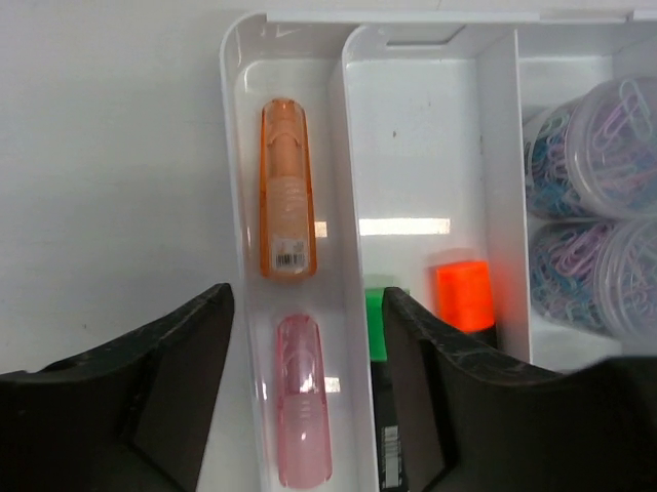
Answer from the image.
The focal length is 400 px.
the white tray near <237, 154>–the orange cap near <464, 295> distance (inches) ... 5.1
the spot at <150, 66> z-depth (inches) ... 7.4
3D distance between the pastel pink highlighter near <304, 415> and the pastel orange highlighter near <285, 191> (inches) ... 4.3
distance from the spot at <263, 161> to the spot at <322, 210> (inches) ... 1.5
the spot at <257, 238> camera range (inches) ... 7.7
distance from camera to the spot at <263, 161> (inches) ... 7.4
